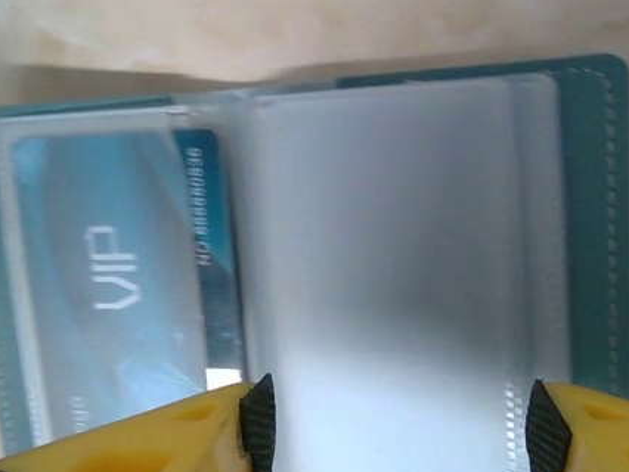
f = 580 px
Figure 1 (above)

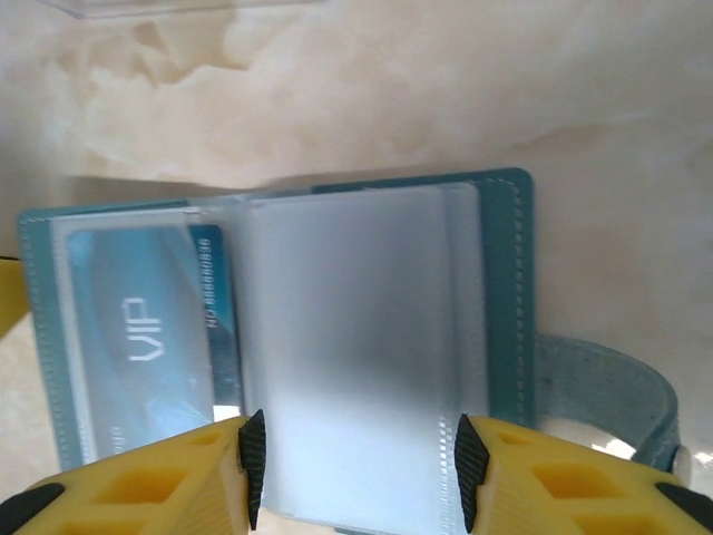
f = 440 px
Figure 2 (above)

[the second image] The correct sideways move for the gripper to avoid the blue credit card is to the right.
